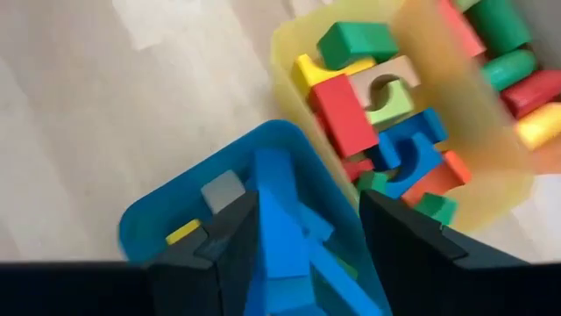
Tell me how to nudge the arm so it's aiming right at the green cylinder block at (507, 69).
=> right 0.193 m; up 0.041 m
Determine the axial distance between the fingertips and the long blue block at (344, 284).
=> about 0.058 m
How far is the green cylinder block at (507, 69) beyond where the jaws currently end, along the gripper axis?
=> about 0.170 m
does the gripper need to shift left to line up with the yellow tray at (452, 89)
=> no
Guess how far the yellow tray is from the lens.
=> about 0.223 m
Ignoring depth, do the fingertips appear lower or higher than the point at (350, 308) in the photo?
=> higher
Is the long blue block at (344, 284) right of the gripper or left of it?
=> right
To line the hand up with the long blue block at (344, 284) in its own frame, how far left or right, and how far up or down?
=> right 0.033 m; down 0.095 m
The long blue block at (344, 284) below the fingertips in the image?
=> yes
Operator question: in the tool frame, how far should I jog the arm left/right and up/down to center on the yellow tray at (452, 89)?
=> right 0.125 m; up 0.028 m
